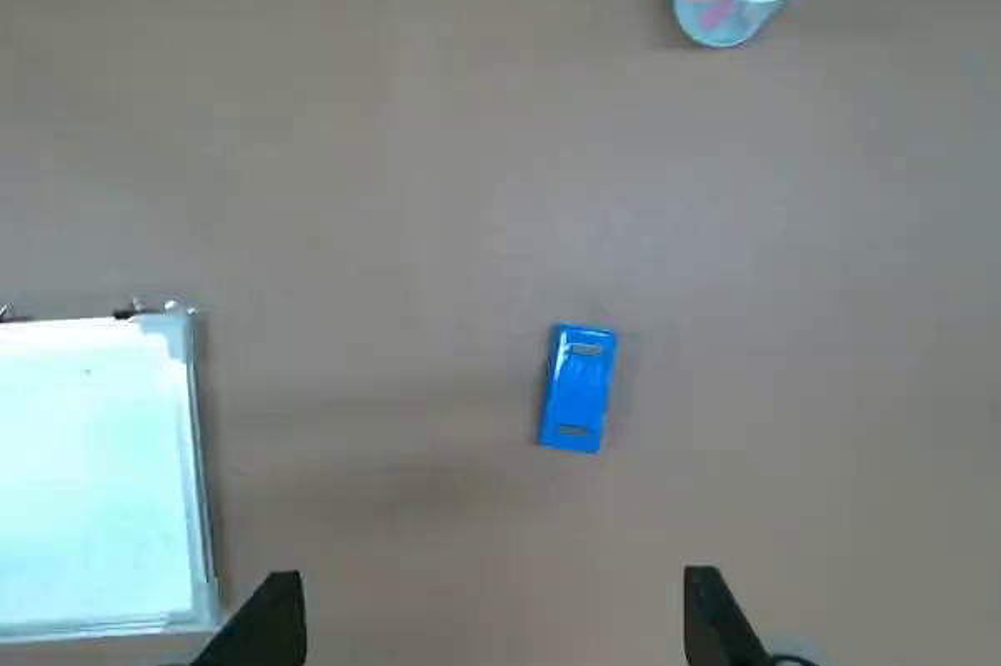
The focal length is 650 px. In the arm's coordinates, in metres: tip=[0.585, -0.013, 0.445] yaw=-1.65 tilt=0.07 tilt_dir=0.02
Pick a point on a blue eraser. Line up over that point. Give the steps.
Blue eraser: at (583, 352)
Going straight down, the gripper lands at: (530, 382)
Error right in the image ≈ 0.046 m
Error up in the image ≈ 0.029 m
Image right, in the arm's axes = (cos(yaw), sin(yaw)) = (cos(-1.65), sin(-1.65)) = (-0.079, -0.997)
Image up, in the arm's axes = (-sin(yaw), cos(yaw)) = (0.997, -0.079)
Move = error right · image right + error up · image up = 0.046 · (-0.079, -0.997) + 0.029 · (0.997, -0.079) = (0.025, -0.048) m
New position = tip + move = (0.585, -0.013) + (0.025, -0.048) = (0.610, -0.061) m
Length of the move = √(0.025² + (-0.048)²) = 0.054 m
Lined up before the move (within 0.02 m)? 0.054 ≥ 0.02, so no
